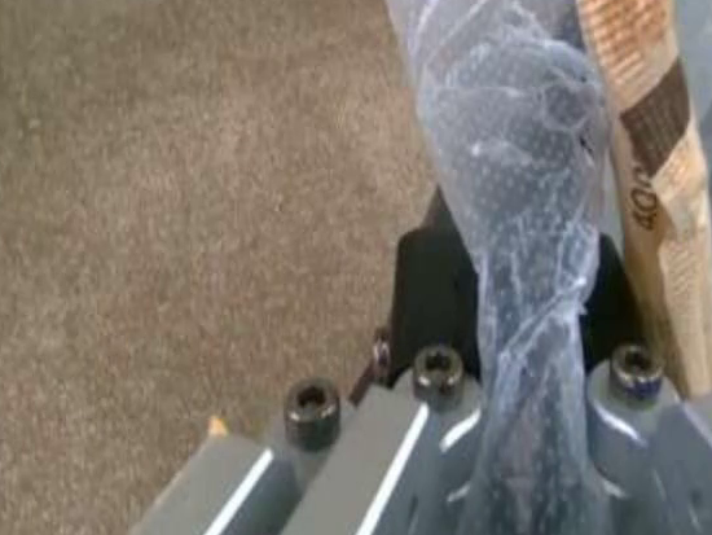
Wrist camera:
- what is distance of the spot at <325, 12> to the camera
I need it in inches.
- Close to 20.9 in.
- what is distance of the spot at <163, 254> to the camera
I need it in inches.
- Close to 16.2 in.
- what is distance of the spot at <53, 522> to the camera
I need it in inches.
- Close to 13.3 in.
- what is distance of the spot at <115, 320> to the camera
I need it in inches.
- Close to 15.2 in.
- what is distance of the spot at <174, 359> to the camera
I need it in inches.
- Close to 15.0 in.
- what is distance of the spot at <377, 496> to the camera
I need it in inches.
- Close to 3.0 in.
